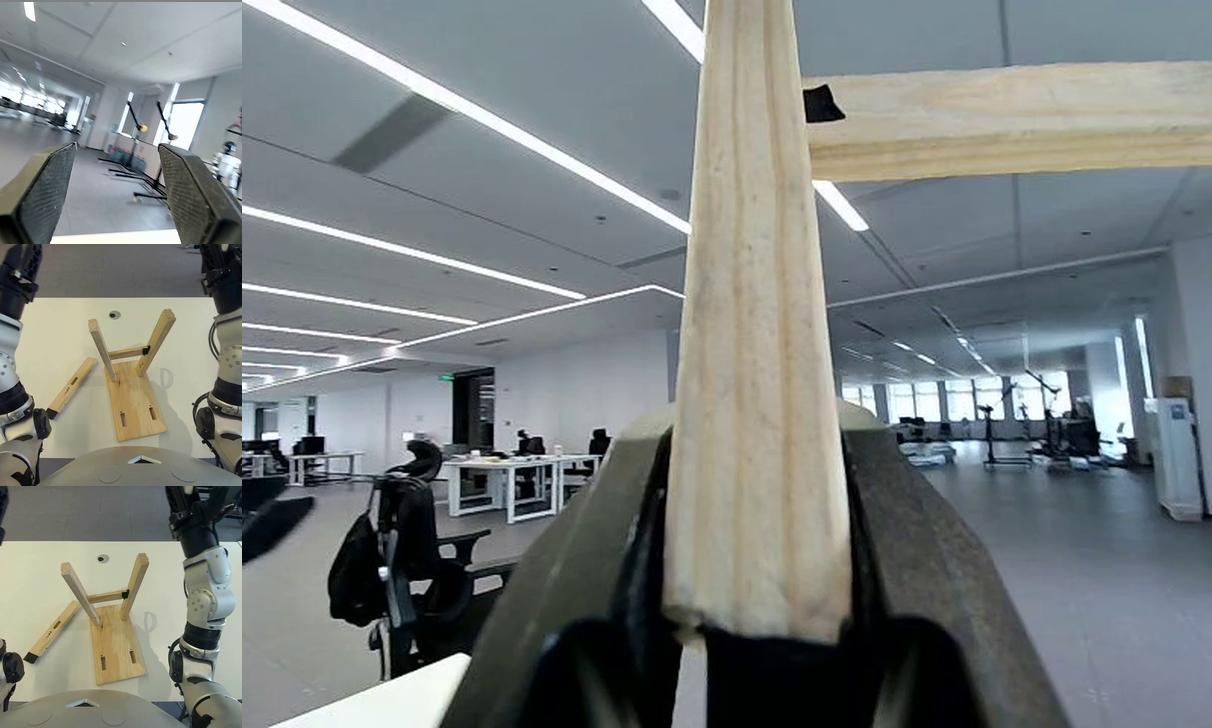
<question>Please tell me the depth of the leg near (748, 259) as seen from the camera. Use metres. Reply in plain English.</question>
<answer>It's about 0.080 m away.</answer>
<question>depth from camera for the spot at (486, 631)
Use metres. Reply in plain English.</question>
<answer>I'd estimate 0.050 m.</answer>
<question>Compare the depth of the crossbar near (1015, 140) and the spot at (672, 541); which is closer to the camera? Reply in plain English.</question>
<answer>Should be the spot at (672, 541).</answer>
<question>Is the spot at (717, 439) or is the spot at (749, 110) the farther one from the camera? Reply in plain English.</question>
<answer>Looks like the spot at (749, 110).</answer>
<question>Say the depth of the spot at (693, 609). Use metres. Reply in plain English.</question>
<answer>About 0.061 m.</answer>
<question>Please identify which of the spot at (1039, 123) and the spot at (824, 540) is nearest the camera. Reply in plain English.</question>
<answer>The spot at (824, 540) sits closer.</answer>
<question>What's the straight distance from the crossbar near (1015, 140) over to the leg near (748, 259) (metres)? Reply in plain English.</question>
<answer>Somewhere around 0.115 m.</answer>
<question>What's the as-the-crow-flies distance from the spot at (749, 110) to the spot at (486, 631) (metres)? Reply in plain English.</question>
<answer>I'd say 0.104 m.</answer>
